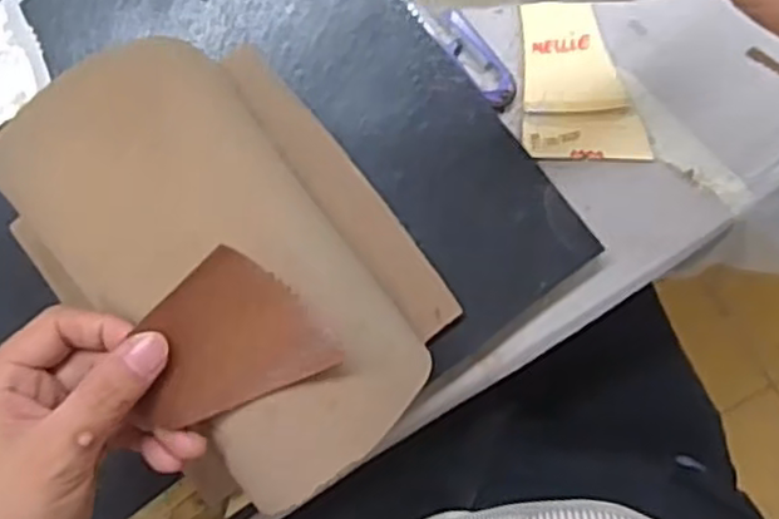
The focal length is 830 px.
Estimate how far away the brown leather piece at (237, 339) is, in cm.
31.1
